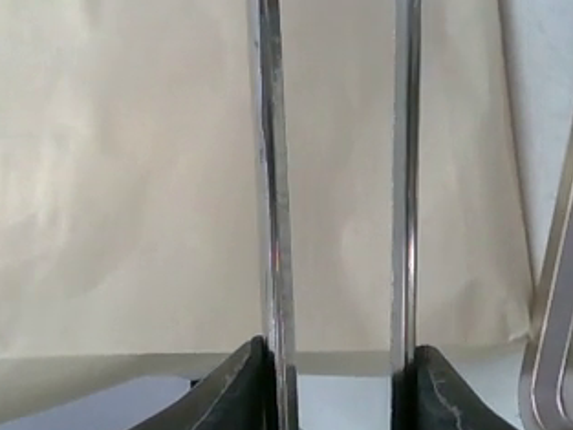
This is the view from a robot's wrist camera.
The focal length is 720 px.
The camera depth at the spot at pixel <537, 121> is 41.3 centimeters.
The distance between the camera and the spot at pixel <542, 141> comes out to 40.8 centimeters.
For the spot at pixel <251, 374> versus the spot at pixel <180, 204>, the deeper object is the spot at pixel <180, 204>.
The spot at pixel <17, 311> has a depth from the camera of 28.8 centimeters.
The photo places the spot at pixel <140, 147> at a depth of 32.1 centimeters.
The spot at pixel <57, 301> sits 29.4 centimeters from the camera.
